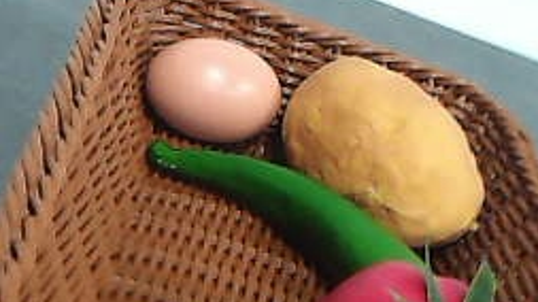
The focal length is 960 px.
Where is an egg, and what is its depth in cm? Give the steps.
Location: (213, 90)
Opposite edges: (145, 90), (281, 90)
Apparent size = 281 - 145 = 136 px
Real size ≈ 5.8 cm
Depth = focal length · real size / apparent size = 960 · 5.8 / 136 = 40.9 cm
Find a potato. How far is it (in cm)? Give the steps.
Location: (383, 149)
Opposite edges: (299, 88), (479, 208)
Apparent size = √((479 - 299)² + (208 - 88)²) = 216 px
Real size ≈ 8.7 cm
Depth = focal length · real size / apparent size = 960 · 8.7 / 216 = 38.7 cm
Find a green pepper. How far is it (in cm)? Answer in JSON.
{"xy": [292, 203], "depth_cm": 36.5}
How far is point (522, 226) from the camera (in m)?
0.37
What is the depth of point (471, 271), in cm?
37.8
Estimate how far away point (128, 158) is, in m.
0.36
